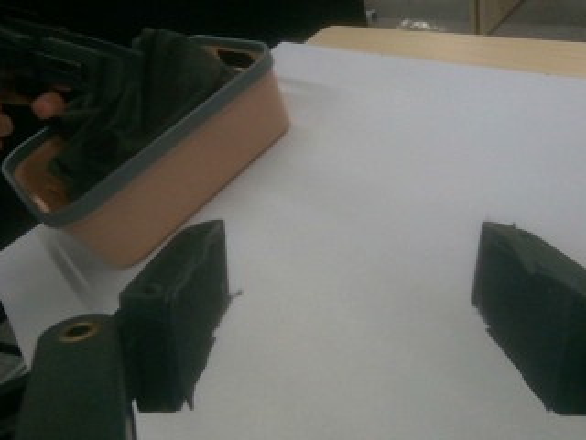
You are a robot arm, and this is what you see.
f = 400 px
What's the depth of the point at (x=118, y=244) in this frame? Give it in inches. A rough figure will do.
14 in
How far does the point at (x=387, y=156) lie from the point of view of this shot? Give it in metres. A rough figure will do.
0.37 m
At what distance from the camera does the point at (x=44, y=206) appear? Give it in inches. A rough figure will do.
16 in
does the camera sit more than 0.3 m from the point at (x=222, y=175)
yep
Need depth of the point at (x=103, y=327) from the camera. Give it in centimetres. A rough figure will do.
7 cm
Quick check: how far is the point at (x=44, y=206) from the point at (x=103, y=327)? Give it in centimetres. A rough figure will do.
40 cm
